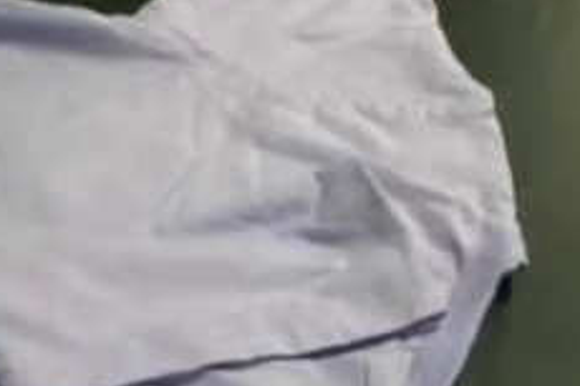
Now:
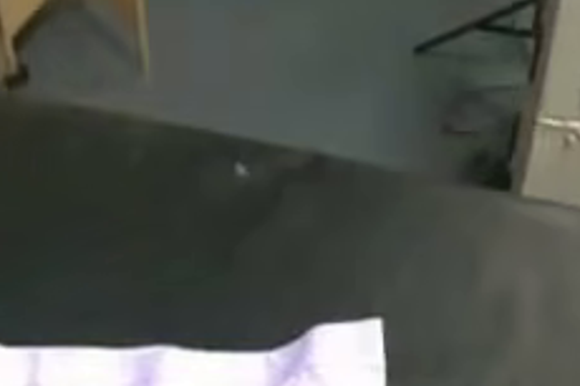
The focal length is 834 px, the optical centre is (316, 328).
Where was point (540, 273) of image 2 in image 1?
out of view
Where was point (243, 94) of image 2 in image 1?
hidden
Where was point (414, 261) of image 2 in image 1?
out of view
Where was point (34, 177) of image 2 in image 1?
out of view
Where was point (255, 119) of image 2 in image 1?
hidden
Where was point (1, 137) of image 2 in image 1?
out of view
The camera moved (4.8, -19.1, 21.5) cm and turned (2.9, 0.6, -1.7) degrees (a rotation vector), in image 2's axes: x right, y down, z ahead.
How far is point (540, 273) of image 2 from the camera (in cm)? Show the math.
Match in image 1: out of view, so can't triangulate
Estimated depth ≈ 32.7 cm
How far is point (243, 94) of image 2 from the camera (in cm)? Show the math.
Match in image 1: hidden, so can't triangulate
Estimated depth ≈ 205.5 cm
